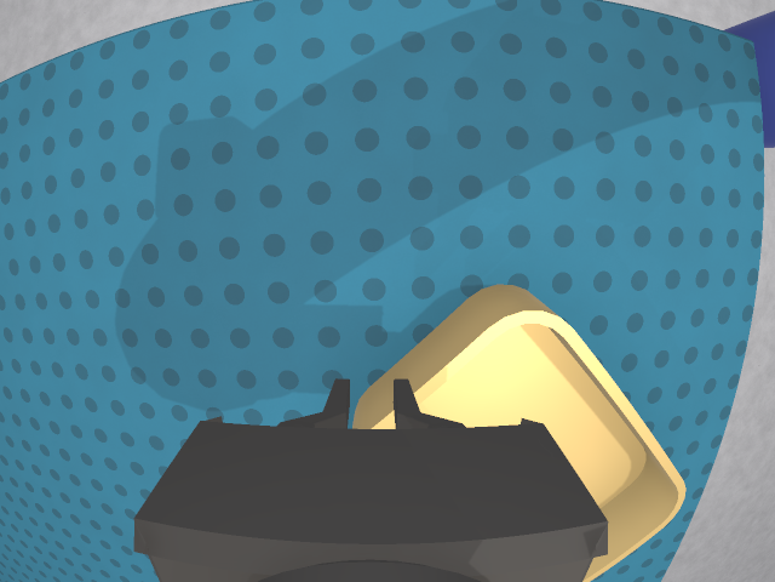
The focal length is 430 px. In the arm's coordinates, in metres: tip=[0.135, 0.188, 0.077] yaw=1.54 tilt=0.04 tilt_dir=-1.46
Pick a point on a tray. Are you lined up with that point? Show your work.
Tray: pixel (541, 394)
Spot straight below the gripper: (376, 342)
Error right in the picture ≈ 0.084 m
Error up in the picture ≈ -0.026 m
Picture right, in the arm's axes = (cos(yaw), sin(yaw)) = (cos(1.54), sin(1.54)) = (0.031, 1.000)
Picture up, in the arm's axes = (-sin(yaw), cos(yaw)) = (-1.000, 0.031)
Move = error right × picture right + error up × picture up = 0.084 × (0.031, 1.000) + (-0.026) × (-1.000, 0.031) = (0.029, 0.083) m
New position = tip + move = (0.135, 0.188) + (0.029, 0.083) = (0.164, 0.271) m
Distance to move = √(0.029² + 0.083²) = 0.088 m
Lined up (within 0.02 m)? 0.088 ≥ 0.02, so no
